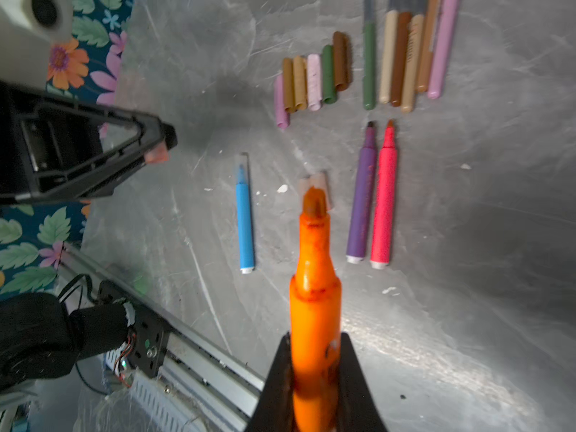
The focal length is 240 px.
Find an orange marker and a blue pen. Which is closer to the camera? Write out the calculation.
Orange marker: at (314, 285), depth ≈ 6.2 cm
Blue pen: at (242, 158), depth ≈ 30.1 cm
Comparison: 6.2 < 30.1
Closer: orange marker
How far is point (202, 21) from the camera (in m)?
0.39
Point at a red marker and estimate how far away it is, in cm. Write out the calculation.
Pixel: (388, 152)
Edges: (379, 268), (391, 120)
Size in pixels = √((391 − 379)² + (268 − 120)²) = 148 px
Actual size ≈ 12.3 cm
Distance from the camera = focal length × actual size / size in pixels = 240 × 12.3 / 148 = 19.9 cm
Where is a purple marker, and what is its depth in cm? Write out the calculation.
Pixel: (367, 155)
Edges: (354, 263), (371, 122)
Size in pixels = √((371 − 354)² + (263 − 122)²) = 142 px
Actual size ≈ 12.2 cm
Distance from the camera = focal length × actual size / size in pixels = 240 × 12.2 / 142 = 20.6 cm
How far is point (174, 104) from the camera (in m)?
0.40
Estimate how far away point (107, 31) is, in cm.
54.7
